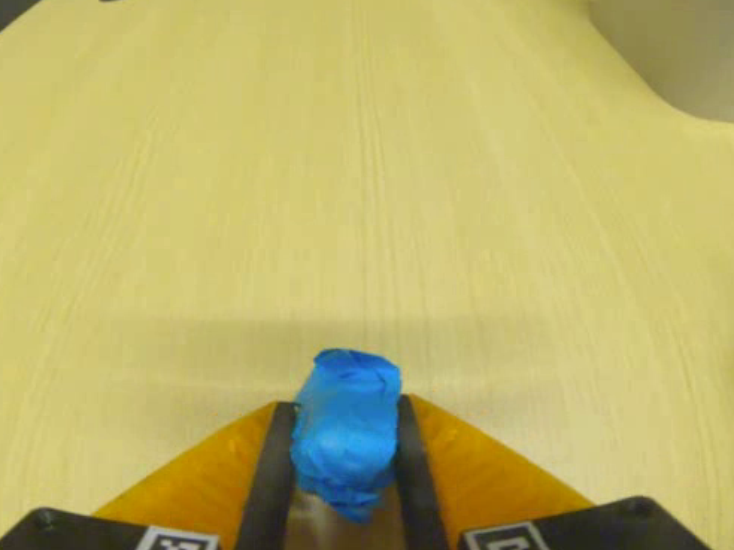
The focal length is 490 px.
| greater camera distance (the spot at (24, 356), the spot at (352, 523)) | the spot at (24, 356) |
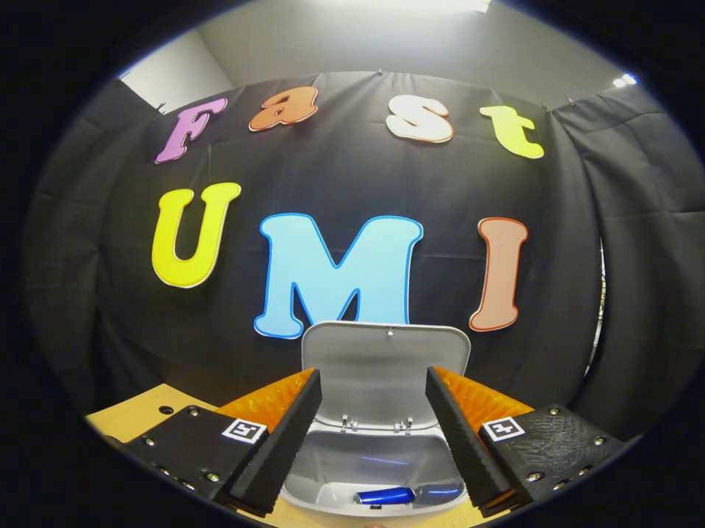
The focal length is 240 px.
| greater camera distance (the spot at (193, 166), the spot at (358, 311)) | the spot at (193, 166) |
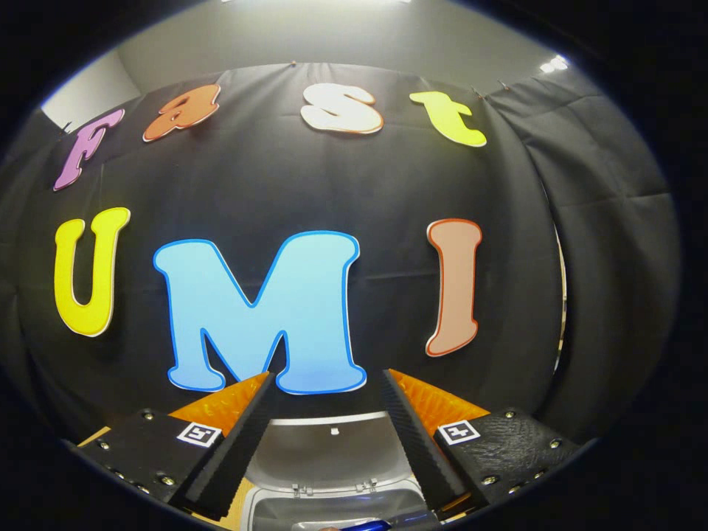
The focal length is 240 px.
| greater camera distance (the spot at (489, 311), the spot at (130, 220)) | the spot at (489, 311) |
